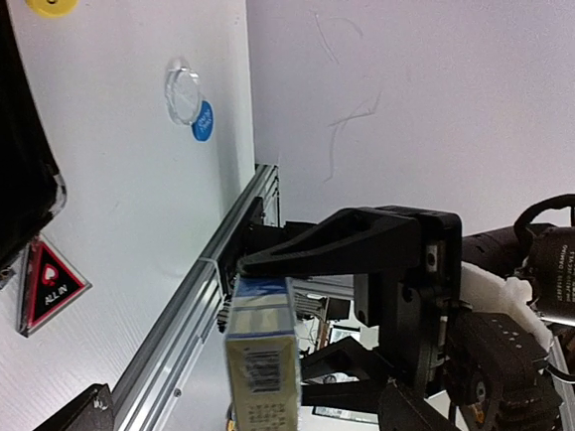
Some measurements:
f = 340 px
How far to the left or right of where the gripper is pointing is the blue disc at pixel x=203, y=126? Answer in a sentence.
I'd say 0.054 meters left.
in gripper-cam coordinates, is the blue disc at pixel x=203, y=126 an up move or a down move? Tell me briefly.
In the picture, up.
fingertips to the blue disc at pixel x=203, y=126, forward component along the approach axis only? Tell me briefly.
0.344 meters.
